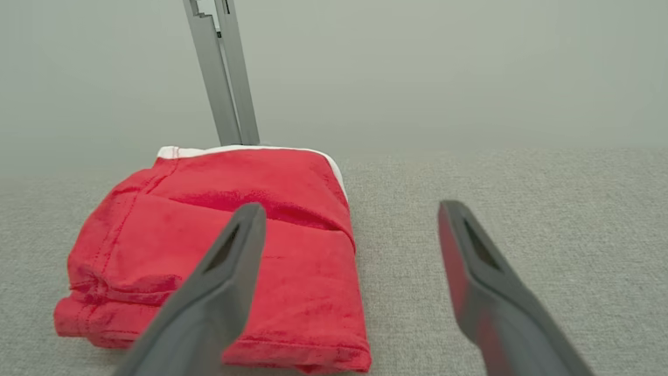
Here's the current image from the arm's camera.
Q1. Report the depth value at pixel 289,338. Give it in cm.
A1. 19.8

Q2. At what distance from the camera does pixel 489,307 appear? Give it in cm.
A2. 7.9

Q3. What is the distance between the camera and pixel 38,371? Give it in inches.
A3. 9.2

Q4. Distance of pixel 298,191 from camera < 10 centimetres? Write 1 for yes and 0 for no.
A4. 0

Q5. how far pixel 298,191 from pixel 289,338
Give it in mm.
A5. 104

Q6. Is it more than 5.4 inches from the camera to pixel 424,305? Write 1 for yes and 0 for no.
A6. 1

